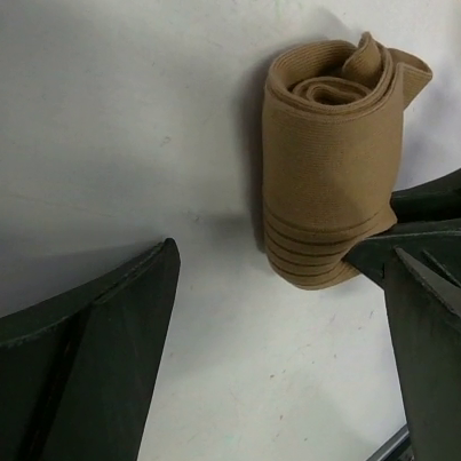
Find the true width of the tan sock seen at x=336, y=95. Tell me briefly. In reality, the tan sock seen at x=336, y=95 is 2.0 inches wide.
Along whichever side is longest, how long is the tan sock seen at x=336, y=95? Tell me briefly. The physical length of the tan sock seen at x=336, y=95 comes to roughly 3.7 inches.
